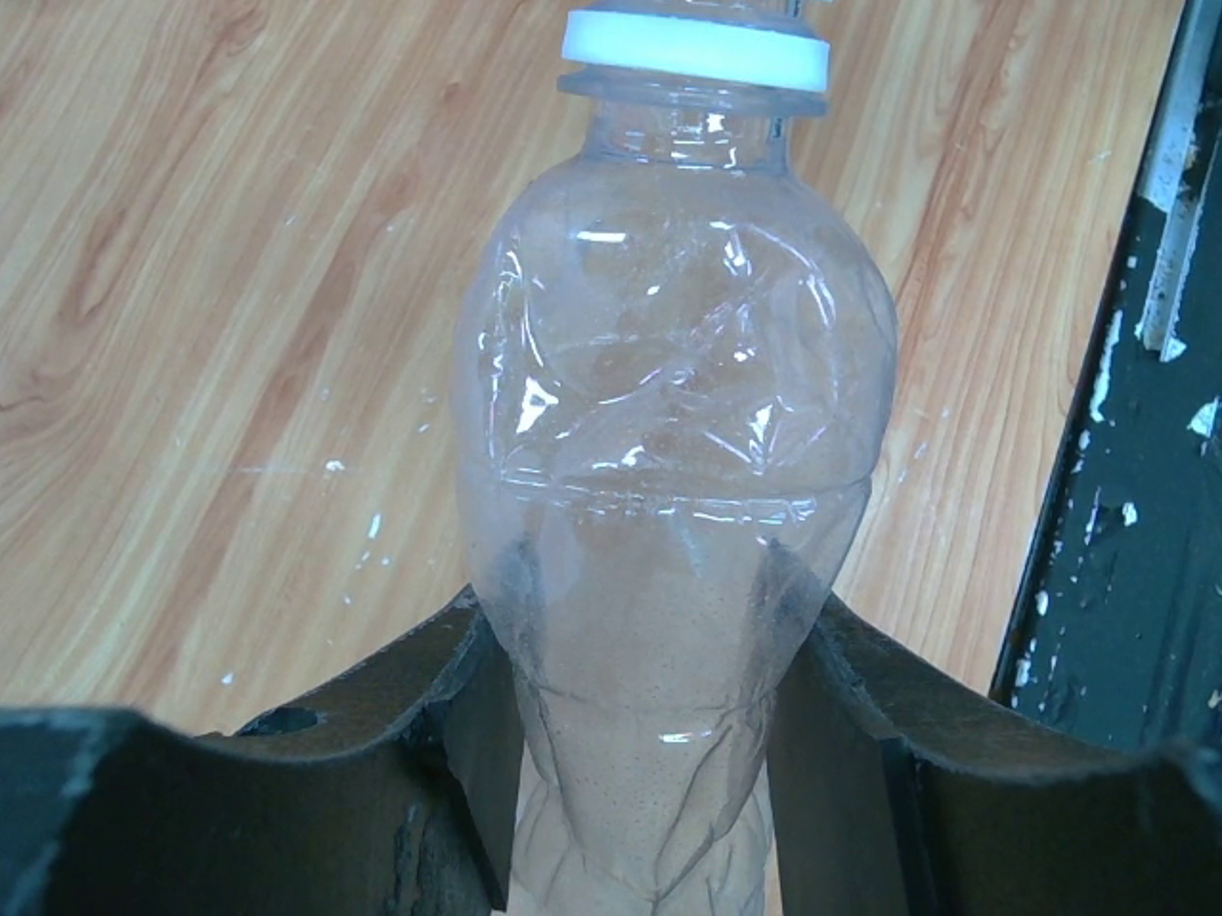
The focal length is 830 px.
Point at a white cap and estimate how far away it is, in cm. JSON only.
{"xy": [687, 46], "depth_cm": 8.4}
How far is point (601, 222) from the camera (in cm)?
9.1
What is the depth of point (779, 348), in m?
0.088
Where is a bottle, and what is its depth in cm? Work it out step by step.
Position in the image: (676, 343)
Opposite edges: (461, 457), (876, 457)
Apparent span = 876 - 461 = 415 px
Actual span ≈ 4.8 cm
Depth = focal length · actual span / apparent span = 830 · 4.8 / 415 = 9.6 cm
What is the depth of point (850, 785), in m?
0.079
